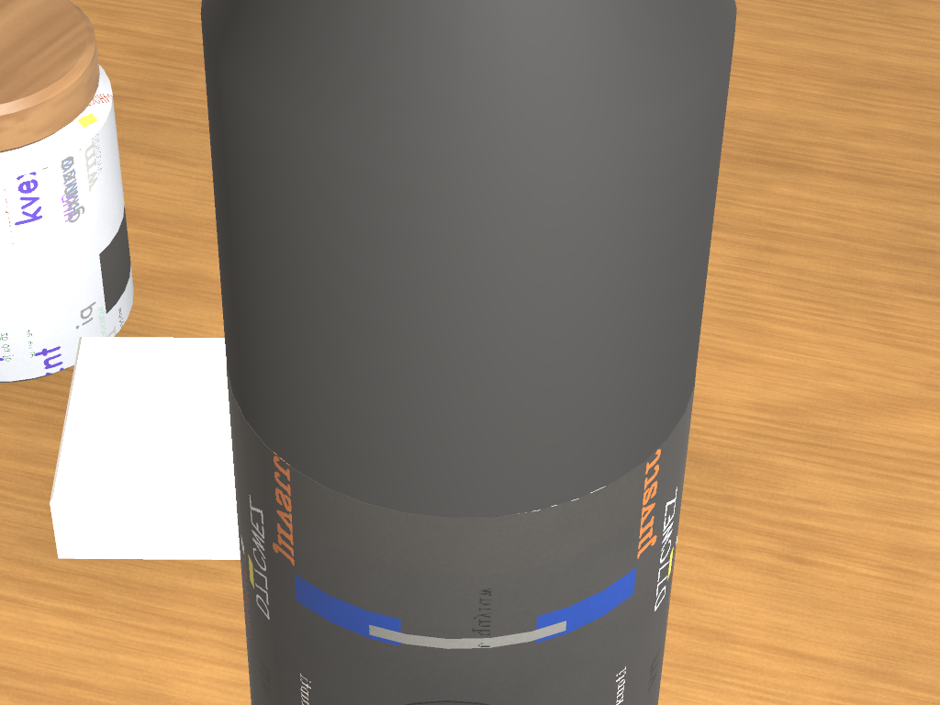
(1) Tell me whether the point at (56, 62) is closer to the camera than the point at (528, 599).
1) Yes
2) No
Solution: 2
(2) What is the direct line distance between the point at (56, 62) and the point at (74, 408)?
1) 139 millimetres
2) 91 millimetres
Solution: 2
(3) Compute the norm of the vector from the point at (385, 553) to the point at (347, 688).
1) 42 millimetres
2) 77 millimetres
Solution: 1
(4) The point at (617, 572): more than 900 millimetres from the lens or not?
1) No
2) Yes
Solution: 1
